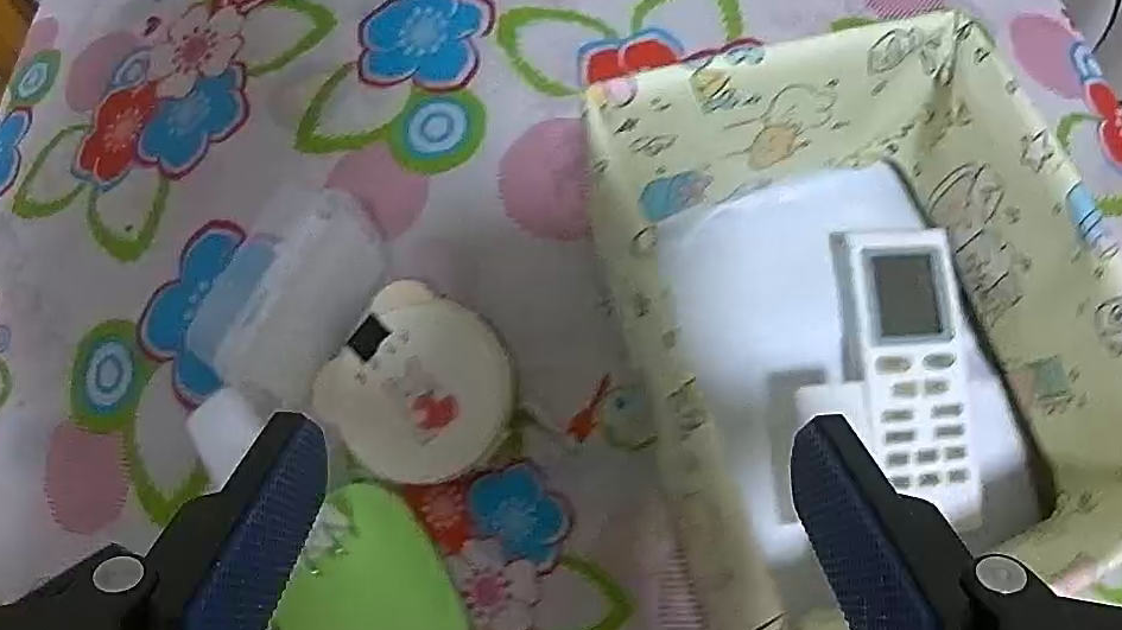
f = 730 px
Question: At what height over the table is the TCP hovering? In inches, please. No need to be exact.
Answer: 6

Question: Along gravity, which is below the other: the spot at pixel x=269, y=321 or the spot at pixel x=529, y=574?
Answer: spot at pixel x=529, y=574

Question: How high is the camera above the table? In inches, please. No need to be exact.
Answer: 11

